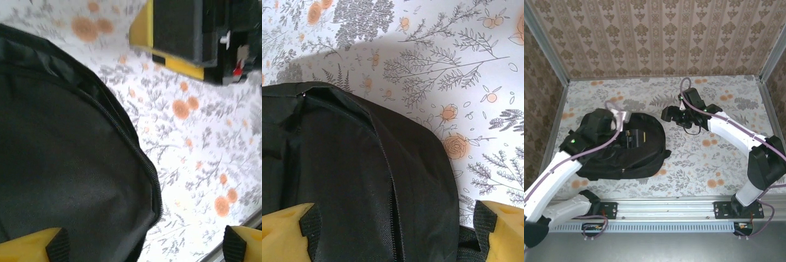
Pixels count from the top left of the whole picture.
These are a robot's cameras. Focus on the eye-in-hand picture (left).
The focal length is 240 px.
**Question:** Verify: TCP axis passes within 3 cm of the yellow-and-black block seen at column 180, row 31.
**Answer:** no

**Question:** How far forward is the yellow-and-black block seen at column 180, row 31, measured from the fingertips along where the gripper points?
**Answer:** about 11.6 cm

